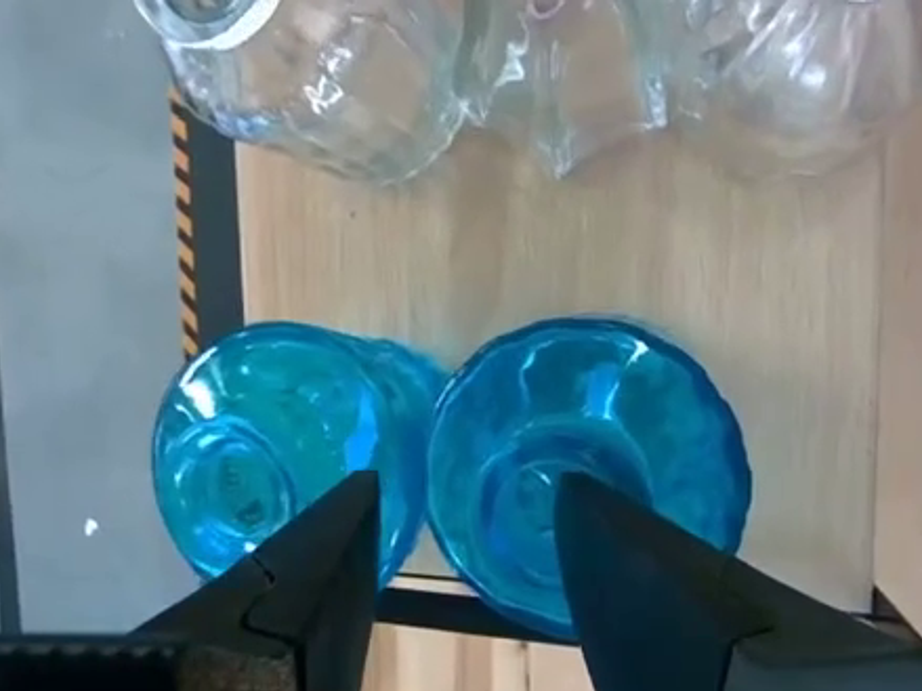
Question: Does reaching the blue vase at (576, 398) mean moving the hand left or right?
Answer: Hmm, right.

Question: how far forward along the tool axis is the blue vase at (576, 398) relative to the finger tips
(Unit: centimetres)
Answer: 1.8 cm more.

